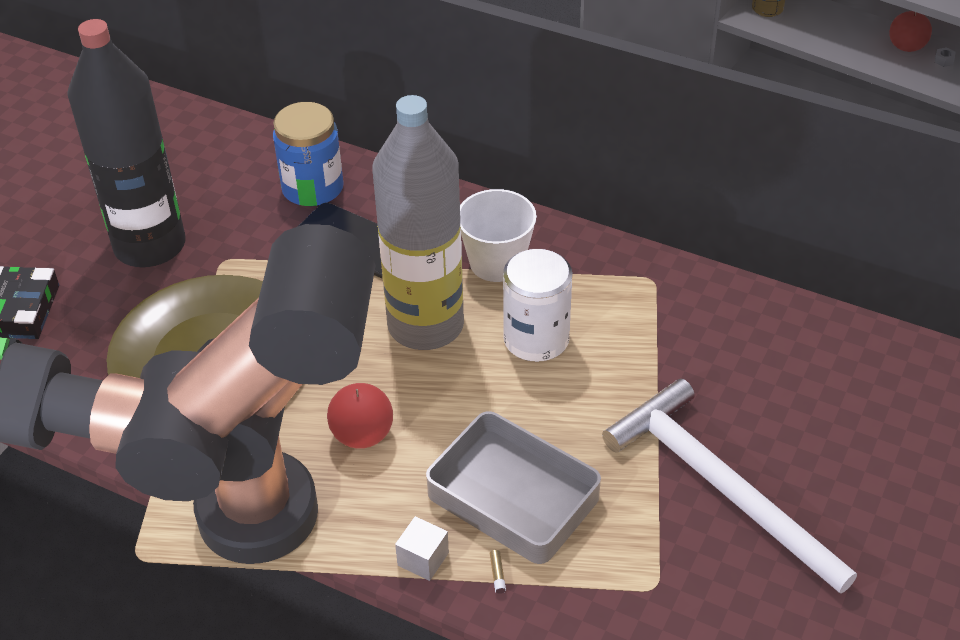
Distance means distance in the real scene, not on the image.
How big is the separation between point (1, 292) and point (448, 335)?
516mm

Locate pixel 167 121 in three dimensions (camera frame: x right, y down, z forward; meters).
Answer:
(-0.415, -0.264, 1.834)

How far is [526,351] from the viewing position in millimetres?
1517

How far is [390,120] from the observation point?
1.949 m

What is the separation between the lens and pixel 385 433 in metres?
1.431

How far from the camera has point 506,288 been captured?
1474 millimetres

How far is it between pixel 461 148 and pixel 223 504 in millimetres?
751

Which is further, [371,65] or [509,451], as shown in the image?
[371,65]

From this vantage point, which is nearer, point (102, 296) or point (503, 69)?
point (102, 296)

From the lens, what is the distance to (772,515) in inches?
53.44

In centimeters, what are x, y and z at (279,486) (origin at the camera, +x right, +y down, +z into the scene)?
(-19.4, 16.1, 133.4)

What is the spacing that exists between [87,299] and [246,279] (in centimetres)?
18.8

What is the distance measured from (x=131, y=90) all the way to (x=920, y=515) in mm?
934

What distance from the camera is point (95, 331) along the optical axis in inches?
62.03

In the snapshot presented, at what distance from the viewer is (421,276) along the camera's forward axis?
4.795 feet

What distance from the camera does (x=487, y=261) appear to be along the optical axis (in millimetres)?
1586

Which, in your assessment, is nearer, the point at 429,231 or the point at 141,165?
the point at 429,231
